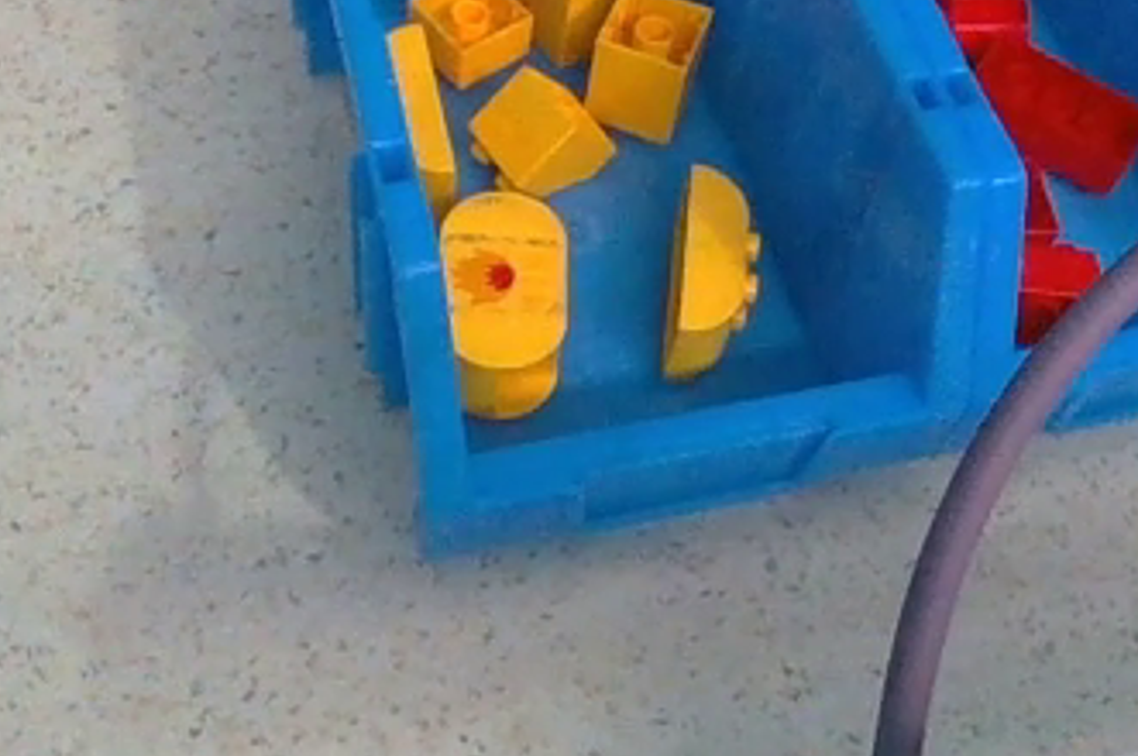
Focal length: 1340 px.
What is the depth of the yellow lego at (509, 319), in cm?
41.3
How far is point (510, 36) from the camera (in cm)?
47.0
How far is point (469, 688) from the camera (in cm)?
36.6
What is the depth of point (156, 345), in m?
0.41
